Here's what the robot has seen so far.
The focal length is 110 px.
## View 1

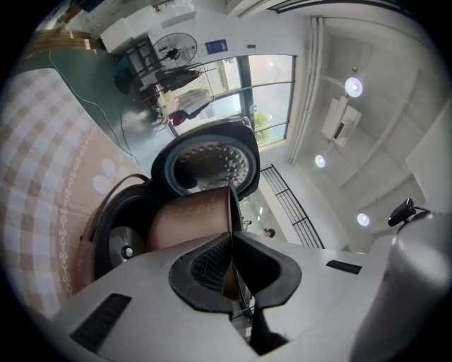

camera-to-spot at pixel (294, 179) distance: 15.9 ft
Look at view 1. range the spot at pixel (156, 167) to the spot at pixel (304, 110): 15.8 ft
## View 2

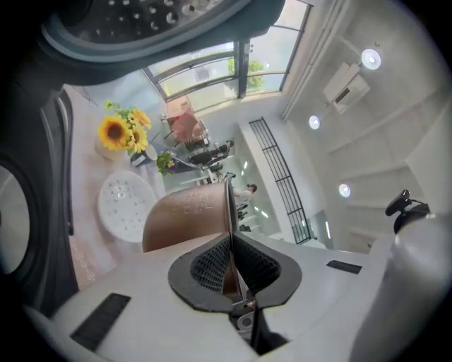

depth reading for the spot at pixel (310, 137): 14.1 ft
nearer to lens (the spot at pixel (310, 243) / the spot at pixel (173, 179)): The spot at pixel (173, 179)
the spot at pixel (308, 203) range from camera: 13.8 ft
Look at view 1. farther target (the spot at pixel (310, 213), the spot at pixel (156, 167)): The spot at pixel (310, 213)
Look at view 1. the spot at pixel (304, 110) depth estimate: 10.1 ft
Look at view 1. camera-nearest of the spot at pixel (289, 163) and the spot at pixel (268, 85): The spot at pixel (268, 85)
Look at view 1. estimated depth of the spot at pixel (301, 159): 17.3 ft
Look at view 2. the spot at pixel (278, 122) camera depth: 15.3 ft
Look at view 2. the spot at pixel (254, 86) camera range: 10.2 ft
